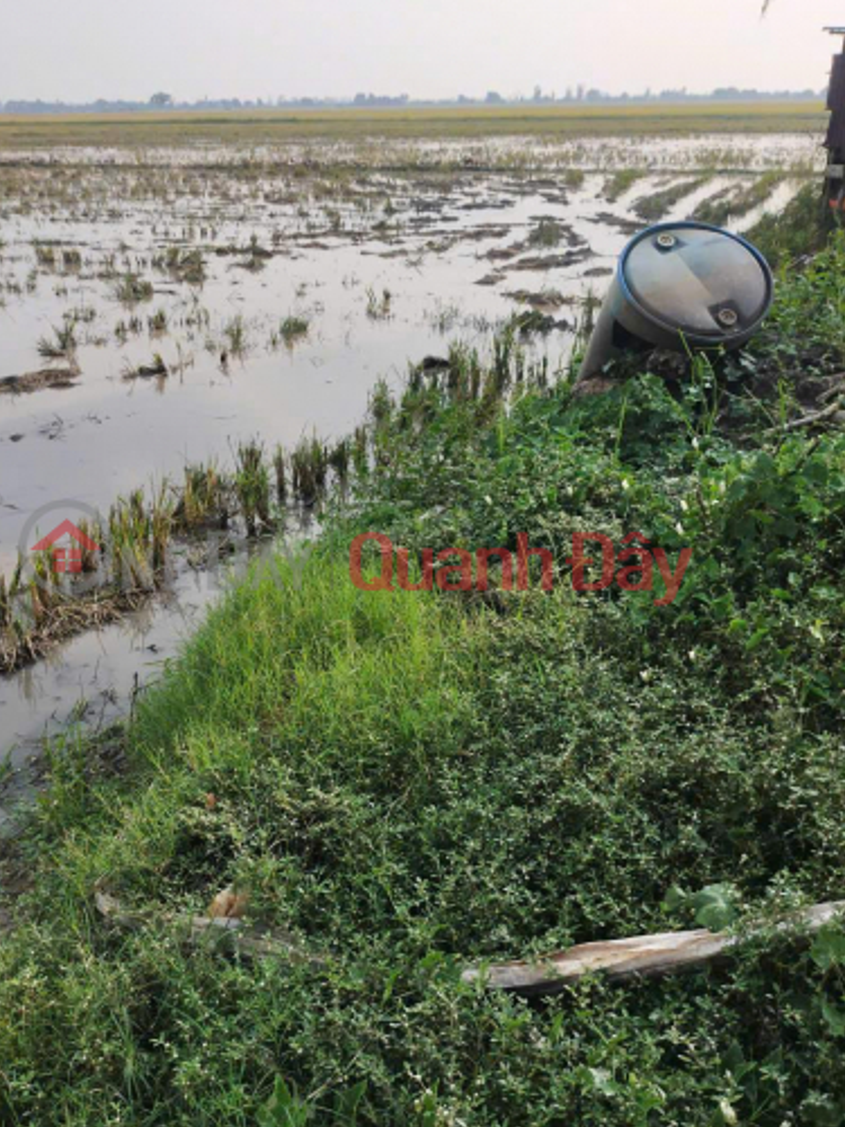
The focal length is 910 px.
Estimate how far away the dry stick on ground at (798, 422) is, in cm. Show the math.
Edges: (765, 437), (840, 403)
Real span ≈ 43.9 cm
Span in pixels = √((840 - 765)² + (437 - 403)²) = 82 px
Distance = focal length × real span / span in pixels = 910 × 43.9 / 82 = 487.2 cm
